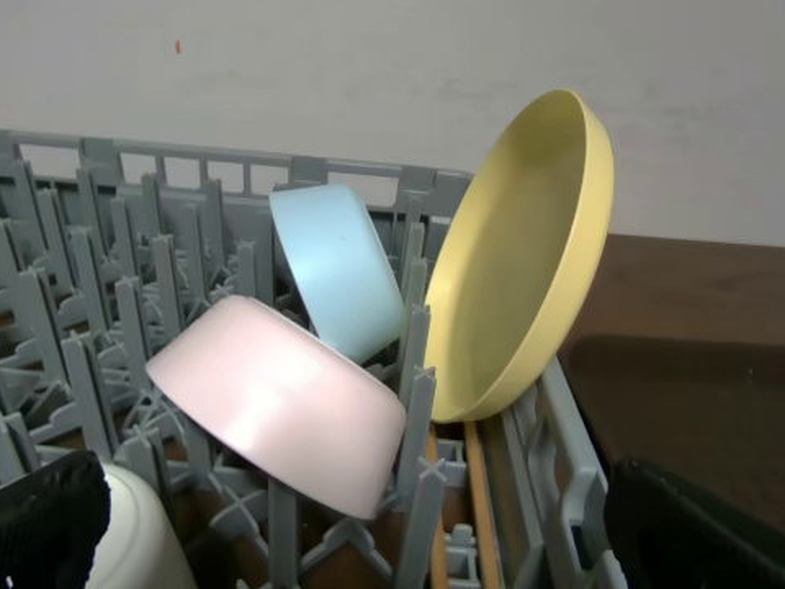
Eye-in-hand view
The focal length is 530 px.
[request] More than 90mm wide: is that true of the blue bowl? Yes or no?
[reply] No
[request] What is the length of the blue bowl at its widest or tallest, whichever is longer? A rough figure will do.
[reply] 99mm
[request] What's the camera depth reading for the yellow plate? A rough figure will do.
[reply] 313mm
